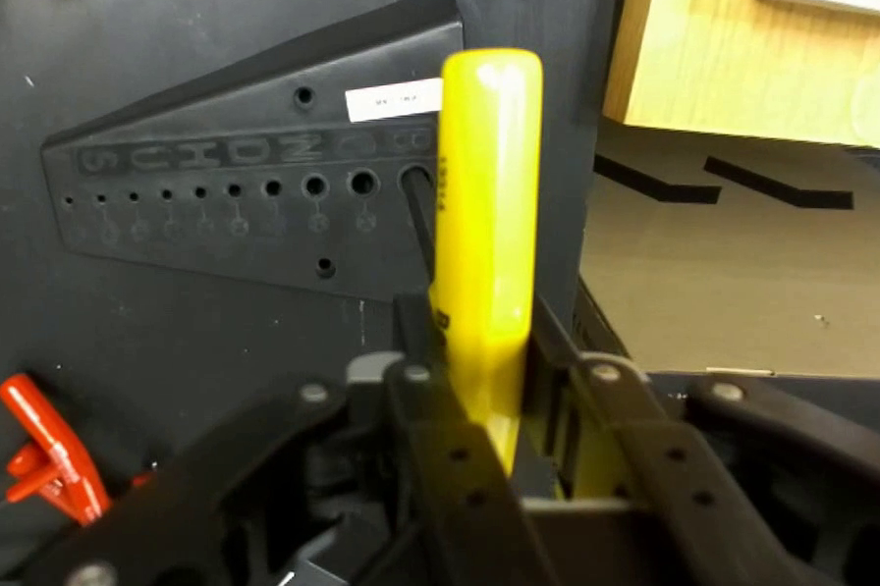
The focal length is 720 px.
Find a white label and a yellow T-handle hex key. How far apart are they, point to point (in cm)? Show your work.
White label: pixel (414, 96), depth ≈ 29.7 cm
Yellow T-handle hex key: pixel (493, 77), depth ≈ 13.6 cm
Offset across the image ≈ 3.3 cm
Depth offset = 29.7 - 13.6 = 16.1 cm
Total distance = √(offset across the image² + depth offset²) = √(3.3² + 16.1²) = 16.4 cm
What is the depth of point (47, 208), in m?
0.35
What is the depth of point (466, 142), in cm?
14.0
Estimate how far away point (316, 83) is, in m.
0.30
